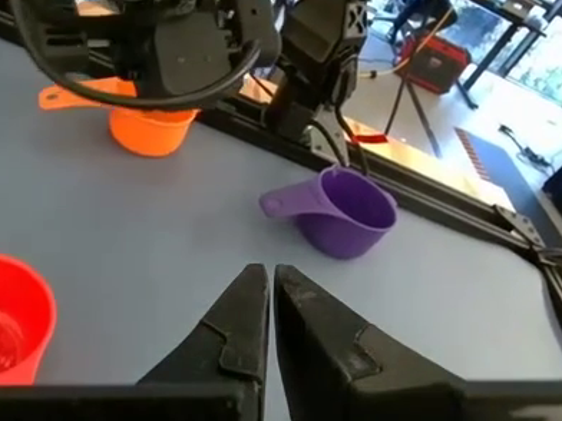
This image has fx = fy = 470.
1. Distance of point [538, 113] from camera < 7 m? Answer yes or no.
Yes
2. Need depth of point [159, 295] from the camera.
Roughly 0.340 m from the viewpoint.
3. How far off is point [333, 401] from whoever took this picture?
0.069 m, roughly.
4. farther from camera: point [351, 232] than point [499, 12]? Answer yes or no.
No
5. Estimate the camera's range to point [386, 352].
About 0.069 m from the camera.
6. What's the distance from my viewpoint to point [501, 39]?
Estimated at 4.134 m.
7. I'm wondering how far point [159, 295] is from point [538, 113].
They're about 4.853 m apart.
